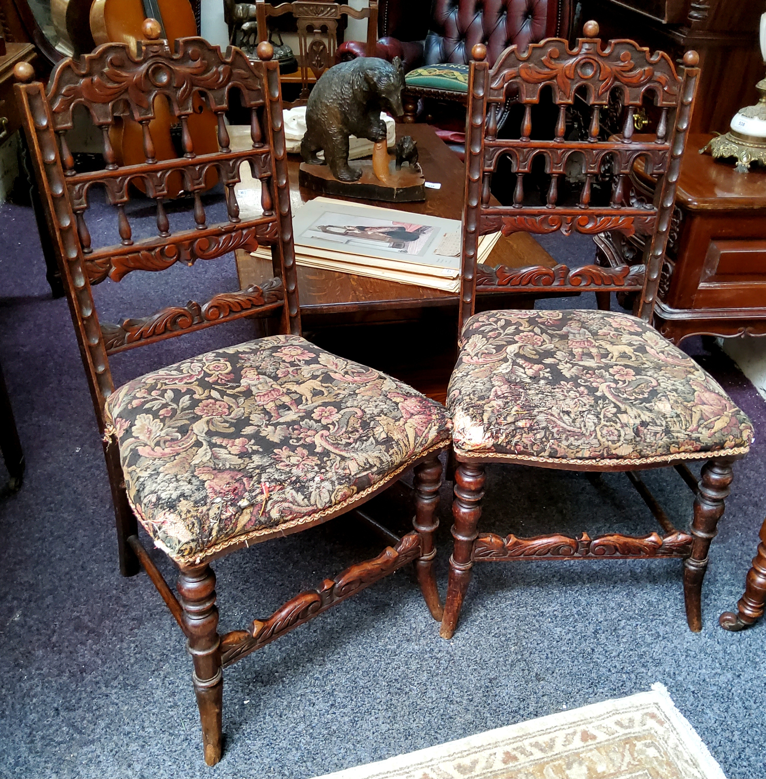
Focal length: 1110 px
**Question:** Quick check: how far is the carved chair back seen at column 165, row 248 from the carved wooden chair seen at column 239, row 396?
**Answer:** 0.24 metres

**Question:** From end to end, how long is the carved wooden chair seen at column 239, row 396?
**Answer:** 0.80 metres

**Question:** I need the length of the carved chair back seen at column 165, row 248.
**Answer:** 0.56 metres

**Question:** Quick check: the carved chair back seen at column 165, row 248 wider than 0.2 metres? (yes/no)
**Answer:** yes

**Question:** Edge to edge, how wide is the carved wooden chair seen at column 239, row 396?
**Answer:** 0.43 metres

